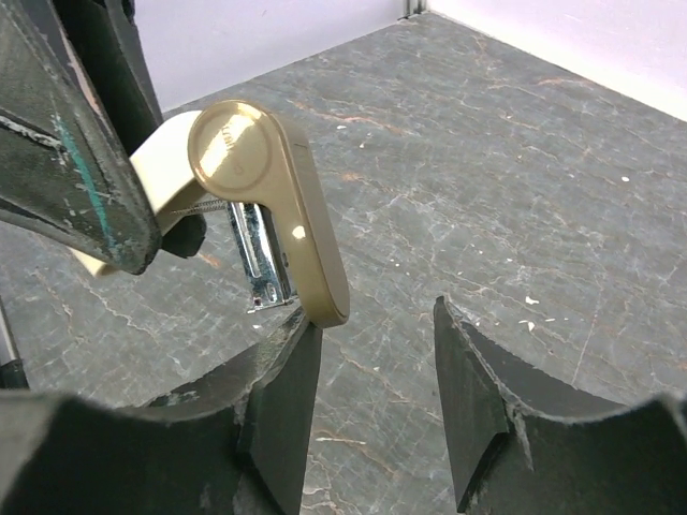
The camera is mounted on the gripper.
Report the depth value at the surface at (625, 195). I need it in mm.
445 mm
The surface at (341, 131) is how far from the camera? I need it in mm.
558 mm
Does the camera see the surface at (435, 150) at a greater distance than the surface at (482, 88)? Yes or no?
no
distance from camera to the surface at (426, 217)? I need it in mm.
450 mm
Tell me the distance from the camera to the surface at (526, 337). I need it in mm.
353 mm
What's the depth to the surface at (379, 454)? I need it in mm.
307 mm
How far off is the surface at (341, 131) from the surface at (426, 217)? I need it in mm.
176 mm
